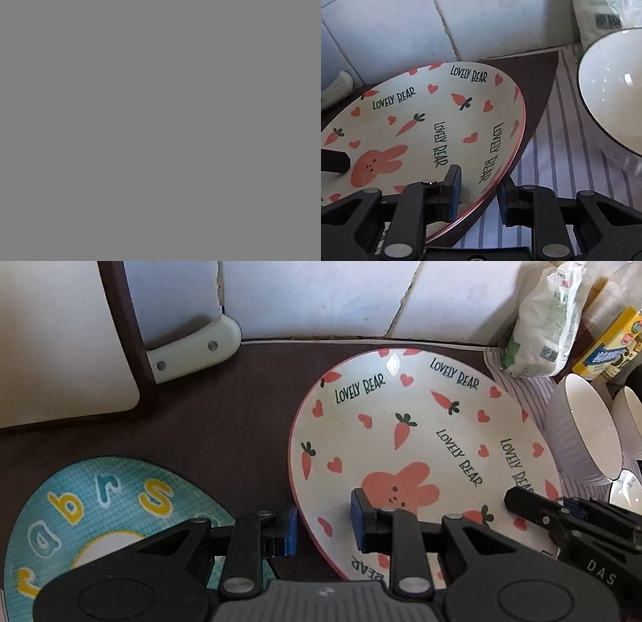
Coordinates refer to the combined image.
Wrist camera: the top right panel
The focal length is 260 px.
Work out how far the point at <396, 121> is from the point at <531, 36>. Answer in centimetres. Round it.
I'd say 17 cm.
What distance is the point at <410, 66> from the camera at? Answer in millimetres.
The depth is 323 mm.
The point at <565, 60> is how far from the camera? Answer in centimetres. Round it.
That's 25 cm.
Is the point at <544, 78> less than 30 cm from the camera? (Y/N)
Y.
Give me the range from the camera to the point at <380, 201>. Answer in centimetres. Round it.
Depth: 9 cm.
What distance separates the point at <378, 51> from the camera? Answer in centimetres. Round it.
Close to 31 cm.
